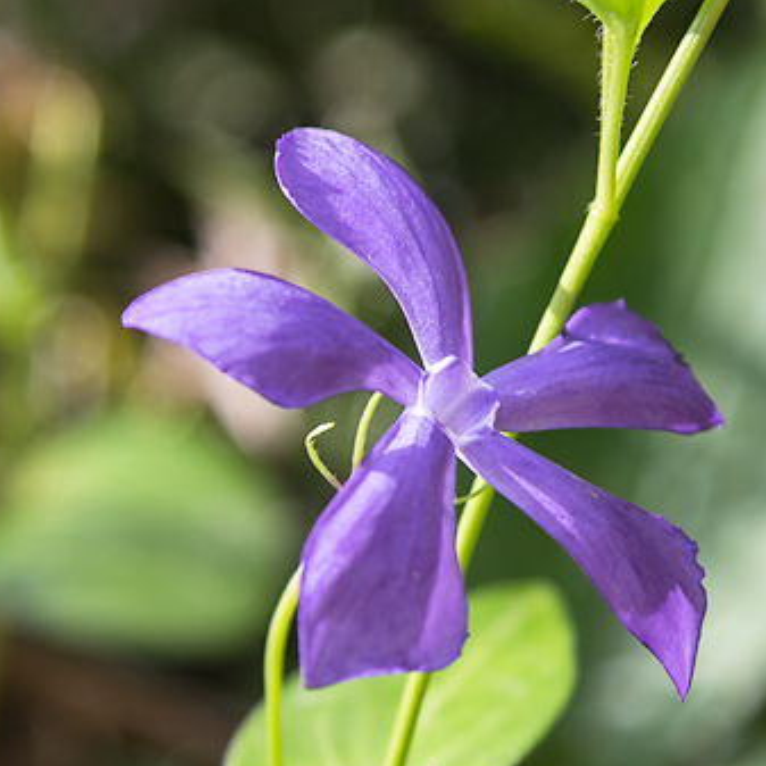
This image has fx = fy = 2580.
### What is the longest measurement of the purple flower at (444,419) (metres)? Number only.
0.047

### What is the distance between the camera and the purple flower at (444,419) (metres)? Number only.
0.181

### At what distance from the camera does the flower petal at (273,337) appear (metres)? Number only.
0.174

